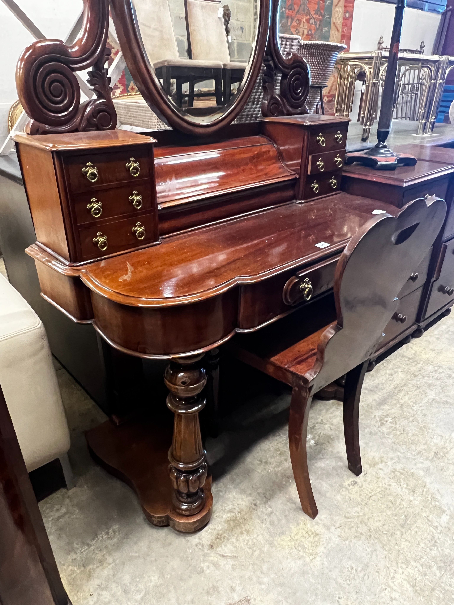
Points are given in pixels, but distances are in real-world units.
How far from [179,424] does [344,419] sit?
0.62 metres

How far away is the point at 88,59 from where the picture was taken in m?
1.10

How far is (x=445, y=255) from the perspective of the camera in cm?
212

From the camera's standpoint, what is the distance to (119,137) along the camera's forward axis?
108cm

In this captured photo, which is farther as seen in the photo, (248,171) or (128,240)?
(248,171)

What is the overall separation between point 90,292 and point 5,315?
1.03 feet

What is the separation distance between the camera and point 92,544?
1264mm

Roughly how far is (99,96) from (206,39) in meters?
0.43

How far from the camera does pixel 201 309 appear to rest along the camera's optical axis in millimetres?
979

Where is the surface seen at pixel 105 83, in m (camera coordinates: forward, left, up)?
(1.16, 0.33, 0.59)

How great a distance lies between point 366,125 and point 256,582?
95.4 inches

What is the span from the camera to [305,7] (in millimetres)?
3426

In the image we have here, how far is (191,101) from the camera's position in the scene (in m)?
1.36

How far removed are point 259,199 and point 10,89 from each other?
2.22 metres

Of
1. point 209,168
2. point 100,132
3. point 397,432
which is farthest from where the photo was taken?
point 397,432

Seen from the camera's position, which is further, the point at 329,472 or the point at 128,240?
the point at 329,472

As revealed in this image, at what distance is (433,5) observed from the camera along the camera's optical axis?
4.98m

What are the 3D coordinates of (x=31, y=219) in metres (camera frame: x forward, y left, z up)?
(1.35, 0.61, 0.26)

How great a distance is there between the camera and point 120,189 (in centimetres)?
109

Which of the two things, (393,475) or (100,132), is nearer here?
(100,132)

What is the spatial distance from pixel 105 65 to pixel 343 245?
1011mm

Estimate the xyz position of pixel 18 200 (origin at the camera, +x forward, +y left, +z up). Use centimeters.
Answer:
(159, 77, 37)

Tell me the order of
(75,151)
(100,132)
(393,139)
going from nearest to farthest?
(75,151), (100,132), (393,139)
